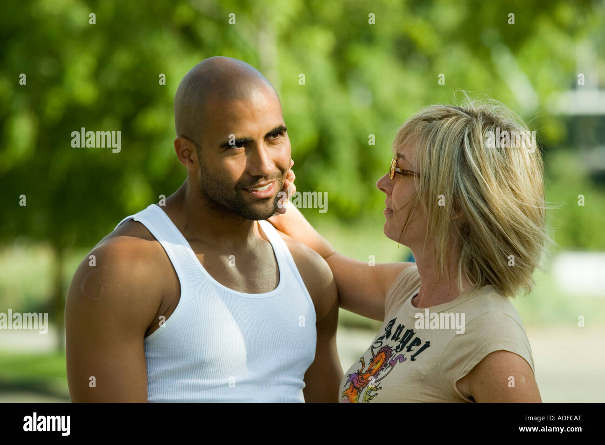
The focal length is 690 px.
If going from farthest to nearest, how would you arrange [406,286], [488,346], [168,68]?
[168,68]
[406,286]
[488,346]

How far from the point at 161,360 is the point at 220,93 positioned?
96 centimetres

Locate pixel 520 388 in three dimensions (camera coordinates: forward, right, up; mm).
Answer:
(2162, 681, -518)

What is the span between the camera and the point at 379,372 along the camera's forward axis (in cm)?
259

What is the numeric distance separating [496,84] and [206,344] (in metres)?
5.60

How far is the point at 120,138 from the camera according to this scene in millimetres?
6750

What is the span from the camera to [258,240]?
2.80 m

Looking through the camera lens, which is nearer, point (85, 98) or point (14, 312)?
point (85, 98)

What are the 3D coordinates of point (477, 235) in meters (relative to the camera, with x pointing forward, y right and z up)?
(2.53, 0.64, -0.05)

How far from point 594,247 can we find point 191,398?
17635 mm

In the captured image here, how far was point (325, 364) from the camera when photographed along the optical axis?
306 cm

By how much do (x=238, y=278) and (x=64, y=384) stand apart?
7689mm

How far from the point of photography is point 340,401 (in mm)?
2762

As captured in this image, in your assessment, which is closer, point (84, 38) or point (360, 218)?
point (84, 38)

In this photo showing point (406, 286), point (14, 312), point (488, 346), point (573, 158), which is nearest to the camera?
point (488, 346)

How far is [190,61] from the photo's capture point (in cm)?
615

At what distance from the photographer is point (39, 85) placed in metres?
6.78

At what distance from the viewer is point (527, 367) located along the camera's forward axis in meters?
2.21

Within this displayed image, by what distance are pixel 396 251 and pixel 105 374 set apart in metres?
11.0

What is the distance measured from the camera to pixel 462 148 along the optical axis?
99.5 inches

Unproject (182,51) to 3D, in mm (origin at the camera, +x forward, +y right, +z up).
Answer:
(6305, -1093, 1549)

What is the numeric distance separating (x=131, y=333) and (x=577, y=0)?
4.86 metres

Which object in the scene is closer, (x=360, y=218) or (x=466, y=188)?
(x=466, y=188)
